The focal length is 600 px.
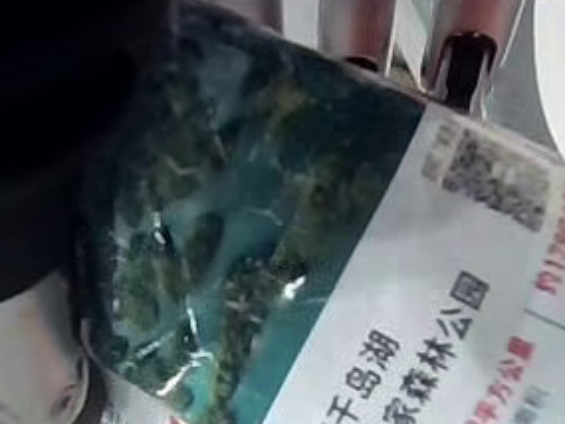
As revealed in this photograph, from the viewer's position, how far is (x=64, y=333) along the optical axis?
7.4 centimetres

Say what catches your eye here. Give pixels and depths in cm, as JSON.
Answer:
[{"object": "bottle", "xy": [433, 407], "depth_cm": 7.0}]

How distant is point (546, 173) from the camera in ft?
0.267

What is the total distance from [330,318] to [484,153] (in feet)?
0.100

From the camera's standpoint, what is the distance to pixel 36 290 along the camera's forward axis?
6.6 centimetres

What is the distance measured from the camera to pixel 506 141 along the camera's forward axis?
8.5 cm

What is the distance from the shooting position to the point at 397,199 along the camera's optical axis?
74mm

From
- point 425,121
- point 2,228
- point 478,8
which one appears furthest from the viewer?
point 478,8

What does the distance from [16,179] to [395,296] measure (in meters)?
0.043

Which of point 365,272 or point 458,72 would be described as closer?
point 365,272

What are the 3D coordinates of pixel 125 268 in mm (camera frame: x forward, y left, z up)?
(76, 20, -7)

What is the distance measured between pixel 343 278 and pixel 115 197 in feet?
0.099

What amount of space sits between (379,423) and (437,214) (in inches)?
1.02

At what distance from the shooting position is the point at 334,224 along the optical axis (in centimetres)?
7.2

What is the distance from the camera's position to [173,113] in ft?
0.250

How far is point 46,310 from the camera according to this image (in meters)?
0.069

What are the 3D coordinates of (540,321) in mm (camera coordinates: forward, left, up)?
(71, -30, -13)

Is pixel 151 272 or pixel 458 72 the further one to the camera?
pixel 458 72
